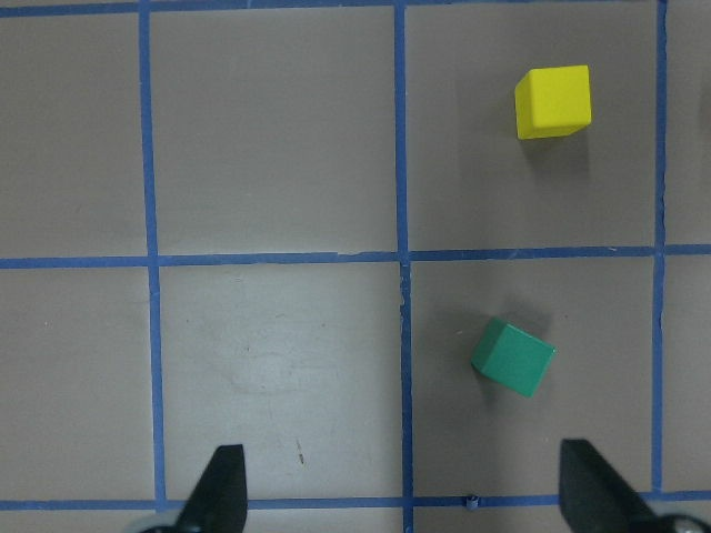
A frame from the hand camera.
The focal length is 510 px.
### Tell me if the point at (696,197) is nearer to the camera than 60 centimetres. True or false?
True

